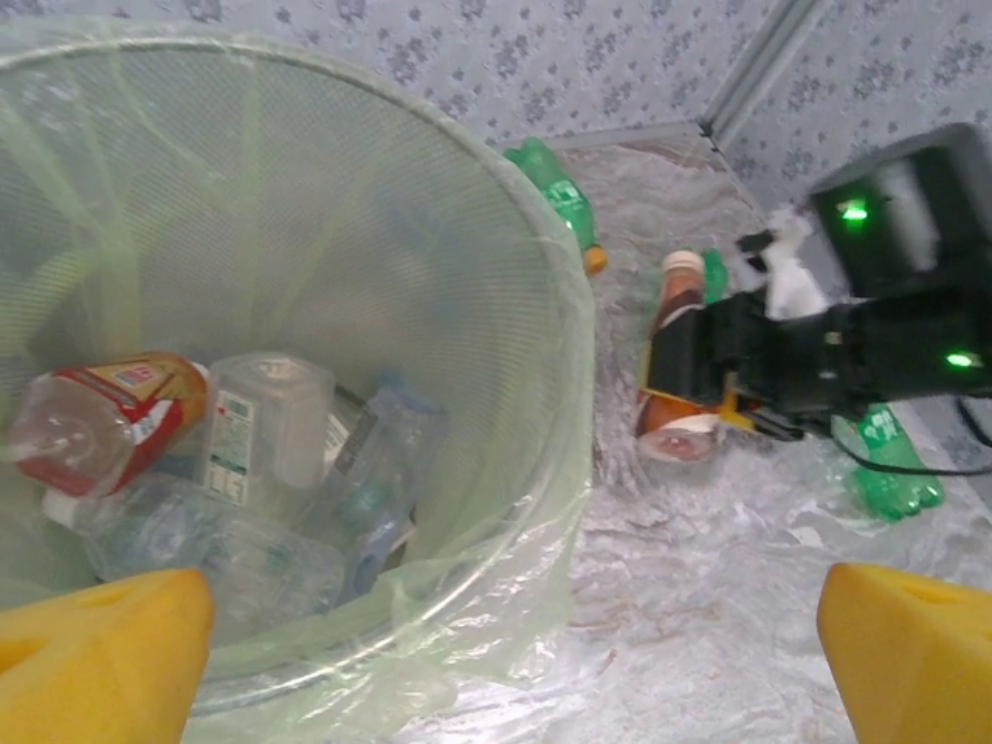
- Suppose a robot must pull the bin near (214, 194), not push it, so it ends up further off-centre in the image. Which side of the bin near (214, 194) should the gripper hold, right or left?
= left
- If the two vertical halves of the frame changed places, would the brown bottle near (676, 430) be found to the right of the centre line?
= no
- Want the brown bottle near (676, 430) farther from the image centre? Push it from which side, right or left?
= left
